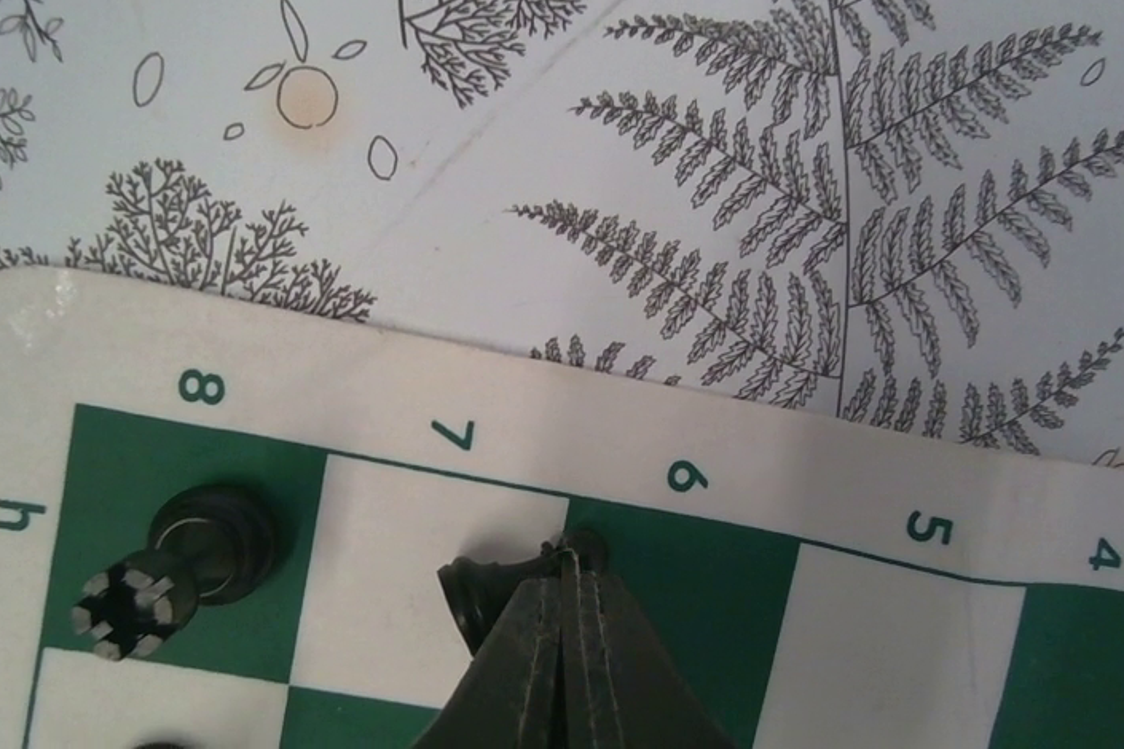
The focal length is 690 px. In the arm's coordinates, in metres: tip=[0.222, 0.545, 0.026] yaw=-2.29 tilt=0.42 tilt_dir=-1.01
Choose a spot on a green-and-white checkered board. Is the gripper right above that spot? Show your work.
Green-and-white checkered board: pixel (856, 633)
Where the gripper would land: (568, 587)
Offset right in the picture ≈ 0.045 m
Offset up in the picture ≈ -0.009 m
Picture right, in the arm's axes = (cos(yaw), sin(yaw)) = (cos(-2.29), sin(-2.29)) = (-0.659, -0.752)
Picture up, in the arm's axes = (-sin(yaw), cos(yaw)) = (0.752, -0.659)
Move = offset right · picture right + offset up · picture up = 0.045 · (-0.659, -0.752) + (-0.009) · (0.752, -0.659) = (-0.036, -0.028) m
New position = tip + move = (0.222, 0.545) + (-0.036, -0.028) = (0.186, 0.517) m
Distance to move = √((-0.036)² + (-0.028)²) = 0.046 m
Lined up (within 0.02 m)? 0.046 ≥ 0.02, so no
